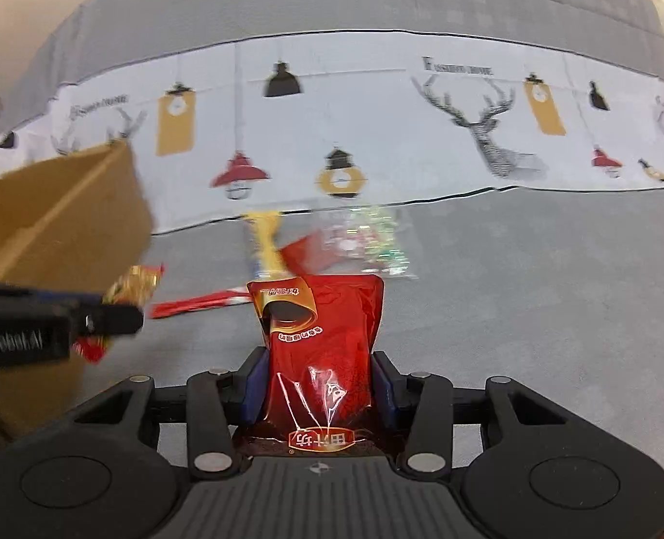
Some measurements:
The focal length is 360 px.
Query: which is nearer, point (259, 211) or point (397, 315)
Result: Point (397, 315) sits closer.
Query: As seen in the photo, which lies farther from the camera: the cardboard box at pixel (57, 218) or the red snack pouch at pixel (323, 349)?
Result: The cardboard box lies farther out.
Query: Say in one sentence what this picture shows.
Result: A black gripper holds a shiny red packet above a grey surface, with other small packets and a cardboard box nearby.
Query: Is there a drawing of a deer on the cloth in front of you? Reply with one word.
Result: Yes
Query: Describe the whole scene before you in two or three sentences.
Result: A red packet with Chinese characters sits between the jaws of a black gripper, and a few colourful wrapped items lie on the grey cloth behind it. On the left, part of a cardboard box is visible, along with another dark gripper-like part next to a gold and red wrapper. Across the back, a white band of the cloth is printed with deer, hanging lamps and clocks.
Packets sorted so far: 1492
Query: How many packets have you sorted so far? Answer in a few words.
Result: 1492 packets
